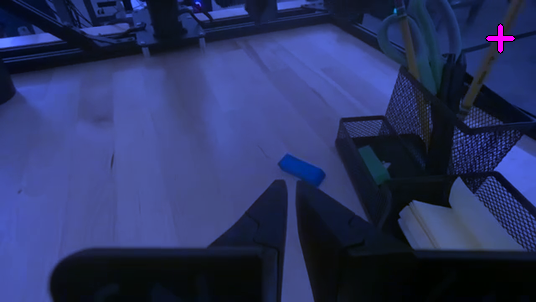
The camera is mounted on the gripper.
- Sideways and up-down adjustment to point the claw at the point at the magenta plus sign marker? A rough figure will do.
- 16 centimeters to the right and 6 centimeters up
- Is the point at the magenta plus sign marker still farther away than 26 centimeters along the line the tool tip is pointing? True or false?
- false
